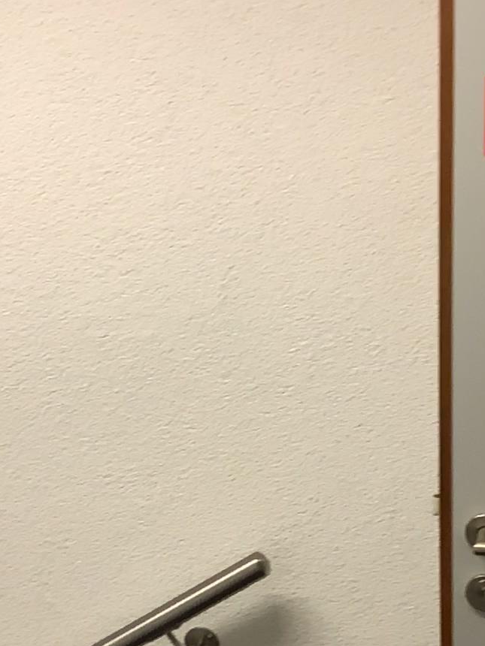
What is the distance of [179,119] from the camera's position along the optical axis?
1739mm

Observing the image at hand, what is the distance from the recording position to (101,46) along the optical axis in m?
1.74

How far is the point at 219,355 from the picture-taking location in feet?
5.96

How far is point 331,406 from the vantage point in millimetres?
1793

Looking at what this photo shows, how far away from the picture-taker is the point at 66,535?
195 cm

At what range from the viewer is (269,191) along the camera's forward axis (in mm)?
1735

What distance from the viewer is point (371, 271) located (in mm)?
1721

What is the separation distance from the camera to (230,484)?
6.12 ft

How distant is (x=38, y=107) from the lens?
178 centimetres
